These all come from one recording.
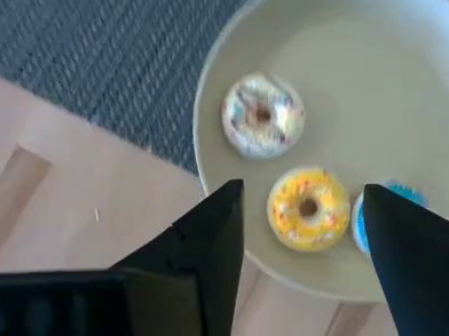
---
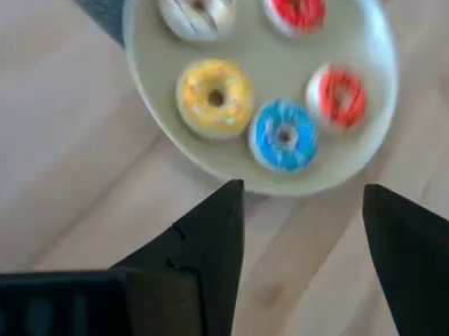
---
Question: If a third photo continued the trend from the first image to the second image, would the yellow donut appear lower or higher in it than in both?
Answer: higher

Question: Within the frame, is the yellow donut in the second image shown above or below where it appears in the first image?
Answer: above

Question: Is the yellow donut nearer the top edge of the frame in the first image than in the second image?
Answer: no

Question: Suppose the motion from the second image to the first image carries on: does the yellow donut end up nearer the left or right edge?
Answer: right

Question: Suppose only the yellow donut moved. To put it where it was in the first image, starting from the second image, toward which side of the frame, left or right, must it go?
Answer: right

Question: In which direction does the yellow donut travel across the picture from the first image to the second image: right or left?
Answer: left

